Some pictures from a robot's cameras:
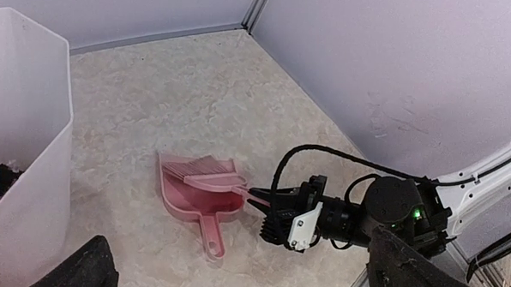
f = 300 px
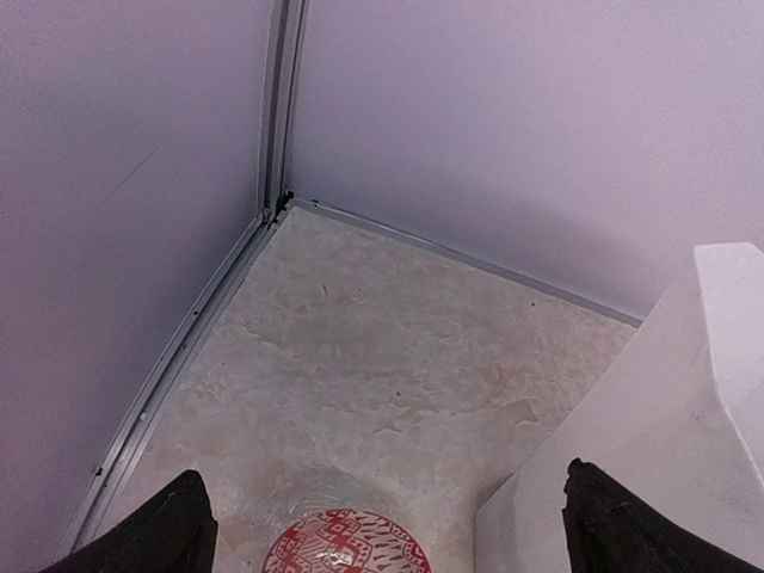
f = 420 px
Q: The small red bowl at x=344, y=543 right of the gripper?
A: No.
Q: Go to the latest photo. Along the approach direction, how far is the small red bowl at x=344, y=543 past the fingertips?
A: Roughly 94 millimetres.
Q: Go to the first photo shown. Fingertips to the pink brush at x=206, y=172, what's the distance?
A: Roughly 446 millimetres.
